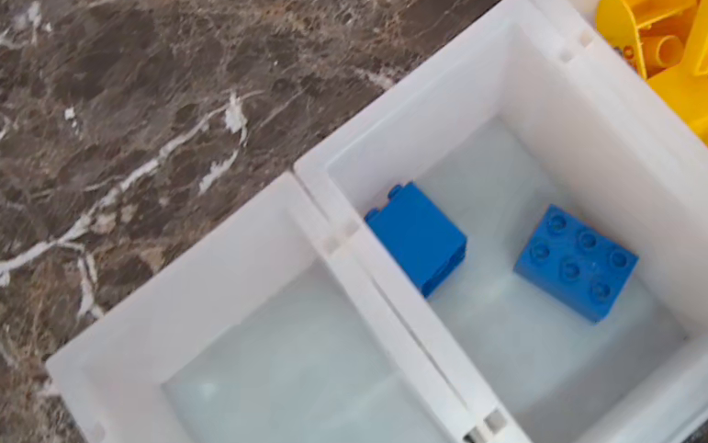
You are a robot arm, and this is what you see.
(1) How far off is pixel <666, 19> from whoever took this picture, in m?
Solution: About 0.29m from the camera.
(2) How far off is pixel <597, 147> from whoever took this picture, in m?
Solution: About 0.26m from the camera.
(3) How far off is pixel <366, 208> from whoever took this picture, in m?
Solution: About 0.31m from the camera.
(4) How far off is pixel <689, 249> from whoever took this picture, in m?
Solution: About 0.24m from the camera.
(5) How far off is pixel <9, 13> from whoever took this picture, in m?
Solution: About 0.40m from the camera.
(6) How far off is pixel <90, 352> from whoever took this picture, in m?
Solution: About 0.24m from the camera.
